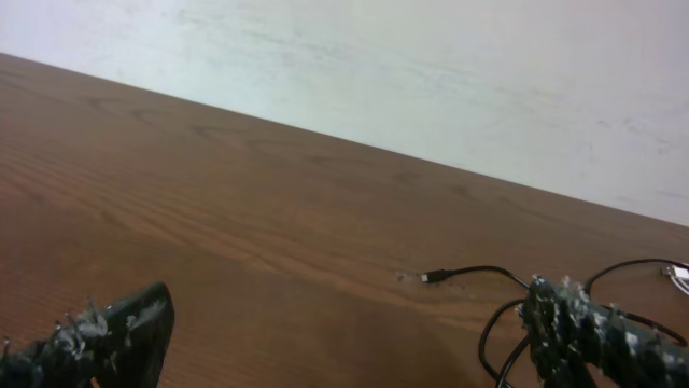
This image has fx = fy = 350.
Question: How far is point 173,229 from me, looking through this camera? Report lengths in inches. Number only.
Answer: 13.9

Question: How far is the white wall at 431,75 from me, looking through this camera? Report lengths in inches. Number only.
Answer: 21.5

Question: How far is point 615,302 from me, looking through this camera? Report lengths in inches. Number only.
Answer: 14.8

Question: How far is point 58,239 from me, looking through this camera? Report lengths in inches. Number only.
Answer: 12.4

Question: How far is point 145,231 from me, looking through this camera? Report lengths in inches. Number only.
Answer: 13.5

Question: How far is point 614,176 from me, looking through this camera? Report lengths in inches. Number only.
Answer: 22.0

